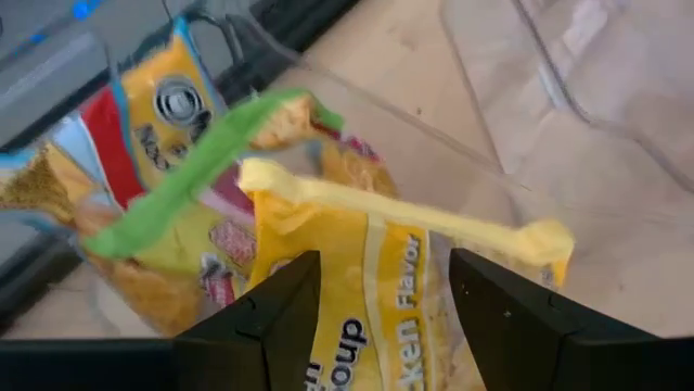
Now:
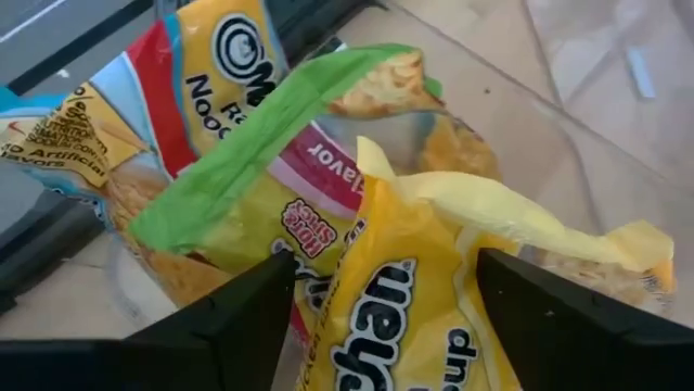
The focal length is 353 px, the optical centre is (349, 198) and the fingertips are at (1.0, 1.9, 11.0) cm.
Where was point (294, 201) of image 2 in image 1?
[222, 223]
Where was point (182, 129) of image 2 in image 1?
[130, 172]
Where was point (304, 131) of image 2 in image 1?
[229, 167]
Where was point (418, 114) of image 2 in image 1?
[309, 143]
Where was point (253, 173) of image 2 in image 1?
[187, 201]
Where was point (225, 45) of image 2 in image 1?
[165, 102]
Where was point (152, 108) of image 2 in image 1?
[103, 156]
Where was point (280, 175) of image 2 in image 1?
[210, 202]
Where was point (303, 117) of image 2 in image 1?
[227, 156]
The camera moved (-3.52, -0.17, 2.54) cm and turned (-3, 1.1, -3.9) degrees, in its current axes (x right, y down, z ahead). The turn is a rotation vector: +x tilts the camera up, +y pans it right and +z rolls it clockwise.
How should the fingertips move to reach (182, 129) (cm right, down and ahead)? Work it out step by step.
Match in image 1: (130, 172)
Lens distortion: small
Corrected for the turn = (130, 172) rotated by (3, -1.1, 3.9) degrees = (122, 138)
Shift in x = 122 − 182 = -60 px
Pixels from centre = 122 − 349 = -227 px
Depth = (focal length × move right − pixels from centre × move ahead) ÷ shift = (353 × (-3.52) − (-227) × 2.54) ÷ (-60) = (-1242.56 − (-576.58)) ÷ (-60) = -665.98 ÷ (-60) = 11.1 cm
Right of the camera = (x − centre x) × depth ÷ focal length = (182 − 349) × 11.1 ÷ 353 = -5.3 cm
Down from the camera = (y − centre y) × depth ÷ focal length = (129 − 198) × 11.1 ÷ 353 = -2.2 cm
From the fingertips = (right, down, depth) − fingertips = (-5.3, -2.2, 11.1) − (1.0, 1.9, 11.0) = (-6.3, -4.1, 0.1) cm
Would closing now pinch that exact spot? no
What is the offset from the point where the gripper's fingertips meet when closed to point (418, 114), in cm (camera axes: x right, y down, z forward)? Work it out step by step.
Match in image 1: (309, 143)
Lens distortion: small
Corrected for the turn = (309, 143) rotated by (3, -1.1, 3.9) degrees = (306, 121)
Shift in x = 306 − 418 = -112 px
Pixels from centre = 306 − 349 = -43 px
Depth = (focal length × move right − pixels from centre × move ahead) ÷ shift = (353 × (-3.52) − (-43) × 2.54) ÷ (-112) = (-1242.56 − (-109.22)) ÷ (-112) = -1133.34 ÷ (-112) = 10.1 cm
Right of the camera = (x − centre x) × depth ÷ focal length = (418 − 349) × 10.1 ÷ 353 = 2.0 cm
Down from the camera = (y − centre y) × depth ÷ focal length = (114 − 198) × 10.1 ÷ 353 = -2.4 cm
From the fingertips = (right, down, depth) − fingertips = (2.0, -2.4, 10.1) − (1.0, 1.9, 11.0) = (1.0, -4.3, -0.9) cm
Would closing now pinch that exact spot? no
